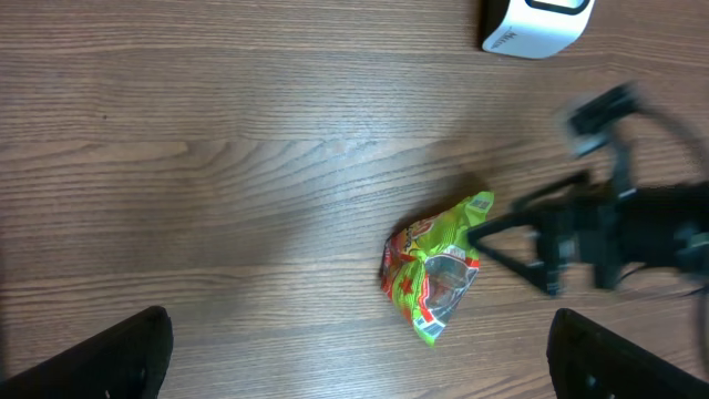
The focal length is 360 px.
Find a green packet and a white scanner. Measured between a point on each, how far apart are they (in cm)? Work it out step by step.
Green packet: at (432, 261), depth ≈ 33.8 cm
White scanner: at (533, 27), depth ≈ 34.5 cm
Difference in the image plane ≈ 24.6 cm
Depth difference = 34.5 - 33.8 = 0.7 cm
Total distance = √(difference in the image plane² + depth difference²) = √(24.6² + 0.7²) = 24.6 cm
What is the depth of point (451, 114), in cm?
39.6
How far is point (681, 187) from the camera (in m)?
0.236
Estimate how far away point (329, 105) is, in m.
0.367
